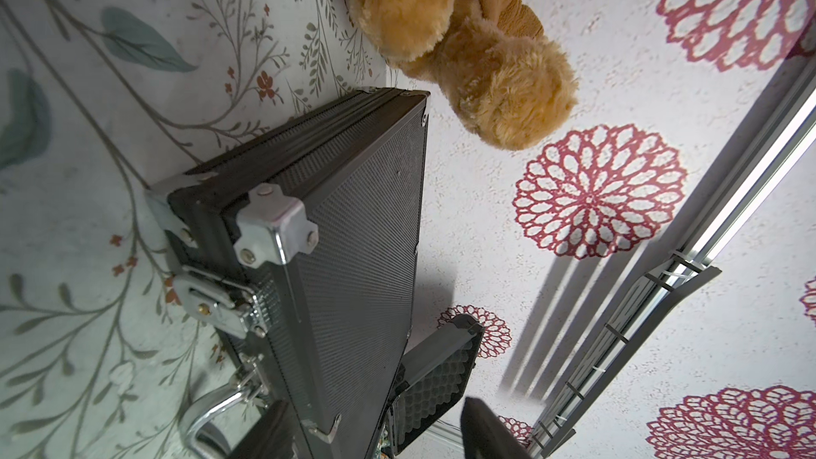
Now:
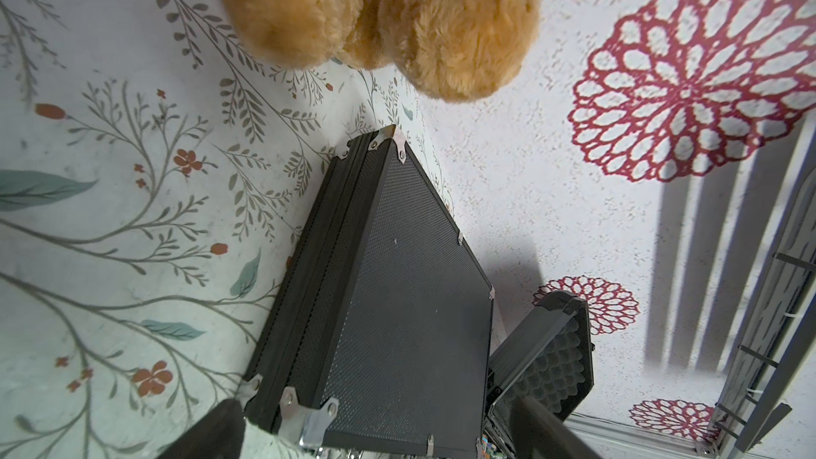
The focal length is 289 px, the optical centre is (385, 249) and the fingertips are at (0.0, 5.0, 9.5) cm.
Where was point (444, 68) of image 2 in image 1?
[499, 116]
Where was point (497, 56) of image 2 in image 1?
[537, 128]
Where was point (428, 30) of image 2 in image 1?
[500, 84]
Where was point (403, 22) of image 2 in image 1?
[480, 67]
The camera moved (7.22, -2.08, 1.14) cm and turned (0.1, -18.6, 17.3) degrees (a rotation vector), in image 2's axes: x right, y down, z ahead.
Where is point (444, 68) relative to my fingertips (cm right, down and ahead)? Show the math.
In image 1: (499, 116)
Lens distortion: small
Corrected for the turn = (499, 116) rotated by (-0.1, 18.6, -17.3) degrees = (568, 44)
Parallax in x = 568 − 444 = 124 px
Pixels from centre = 568 − 385 = 183 px
Depth = (focal length × move right − pixels from centre × move ahead) ÷ parallax = (289 × 7.22 − 183 × 1.14) ÷ 124 = (2086.58 − 208.62) ÷ 124 = 1877.96 ÷ 124 = 15.1 cm
Right of the camera ≈ 3.1 cm
Down from the camera ≈ -8.9 cm
From the fingertips = (right, down, depth) − fingertips = (3.1, -8.9, 15.1) − (0.0, 5.0, 9.5) = (3.1, -13.9, 5.6) cm
Between the fingers? no
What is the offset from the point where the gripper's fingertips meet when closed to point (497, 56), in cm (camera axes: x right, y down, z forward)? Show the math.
In image 1: (537, 128)
Lens distortion: small
Corrected for the turn = (537, 128) rotated by (-0.1, 18.6, -17.3) degrees = (625, 33)
Parallax in x = 625 − 497 = 128 px
Pixels from centre = 625 − 385 = 240 px
Depth = (focal length × move right − pixels from centre × move ahead) ÷ parallax = (289 × 7.22 − 240 × 1.14) ÷ 128 = (2086.58 − 273.6) ÷ 128 = 1812.98 ÷ 128 = 14.2 cm
Right of the camera ≈ 5.6 cm
Down from the camera ≈ -8.9 cm
From the fingertips = (right, down, depth) − fingertips = (5.6, -8.9, 14.2) − (0.0, 5.0, 9.5) = (5.6, -13.9, 4.7) cm
Between the fingers? no
